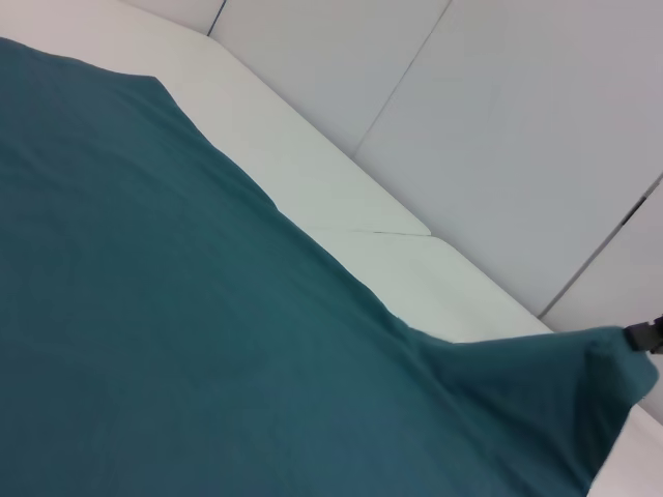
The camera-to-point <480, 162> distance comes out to 90 centimetres.
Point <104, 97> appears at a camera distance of 63 centimetres.
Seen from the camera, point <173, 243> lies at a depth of 47 centimetres.
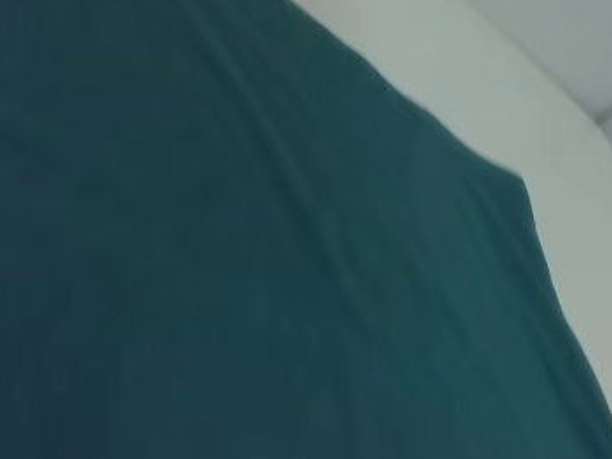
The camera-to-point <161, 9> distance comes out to 49 centimetres.
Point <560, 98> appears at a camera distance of 111 centimetres.
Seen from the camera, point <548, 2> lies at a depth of 105 centimetres.
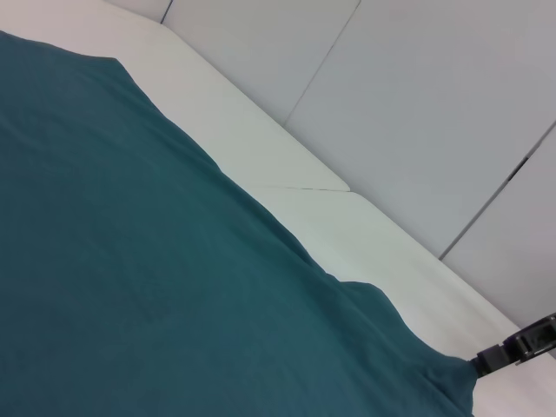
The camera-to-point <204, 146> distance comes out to 68 centimetres.
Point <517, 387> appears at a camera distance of 60 centimetres.
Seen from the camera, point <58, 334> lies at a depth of 30 centimetres.
